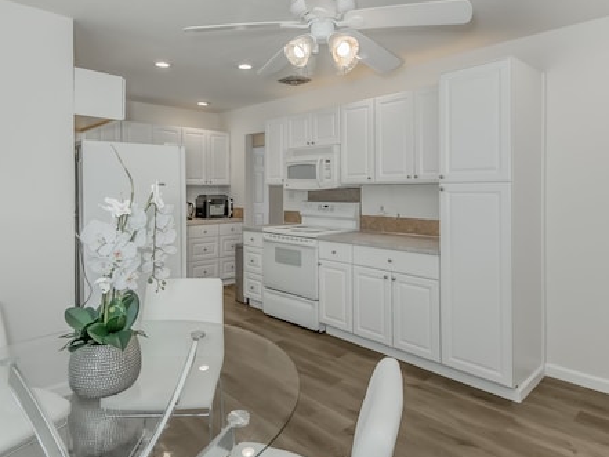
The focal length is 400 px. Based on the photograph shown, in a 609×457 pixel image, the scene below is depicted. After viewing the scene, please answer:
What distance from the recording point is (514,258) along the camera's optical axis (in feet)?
8.76

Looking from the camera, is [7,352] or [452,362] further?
[452,362]

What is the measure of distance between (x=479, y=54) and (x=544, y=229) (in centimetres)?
150

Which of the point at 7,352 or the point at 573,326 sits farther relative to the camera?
the point at 573,326

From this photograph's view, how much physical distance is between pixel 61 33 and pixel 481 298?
328 cm

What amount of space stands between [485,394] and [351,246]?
145 centimetres

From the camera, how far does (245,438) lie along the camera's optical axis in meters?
1.31

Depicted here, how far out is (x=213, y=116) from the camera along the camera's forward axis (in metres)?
5.98

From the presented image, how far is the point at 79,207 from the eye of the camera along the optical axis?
9.11 ft

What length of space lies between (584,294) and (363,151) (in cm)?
203

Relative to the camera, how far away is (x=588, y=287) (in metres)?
2.93

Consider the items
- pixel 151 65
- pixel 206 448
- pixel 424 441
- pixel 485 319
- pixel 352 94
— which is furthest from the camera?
pixel 352 94

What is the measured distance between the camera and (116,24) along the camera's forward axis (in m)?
2.65

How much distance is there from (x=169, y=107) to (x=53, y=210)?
3283mm

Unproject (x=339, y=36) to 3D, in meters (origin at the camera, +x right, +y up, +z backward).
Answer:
(0.16, 0.92, -1.89)

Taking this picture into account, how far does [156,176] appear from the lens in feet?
9.98

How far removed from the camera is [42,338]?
1969mm

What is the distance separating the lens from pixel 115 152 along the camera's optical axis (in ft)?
9.21

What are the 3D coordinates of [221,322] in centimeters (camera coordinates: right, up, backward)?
(-47, -53, -229)

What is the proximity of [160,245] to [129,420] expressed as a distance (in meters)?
0.59

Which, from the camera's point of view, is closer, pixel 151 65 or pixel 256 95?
pixel 151 65

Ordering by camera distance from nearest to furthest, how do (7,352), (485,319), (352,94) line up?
(7,352)
(485,319)
(352,94)

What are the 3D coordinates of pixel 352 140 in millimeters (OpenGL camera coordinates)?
(460, 863, -3900)
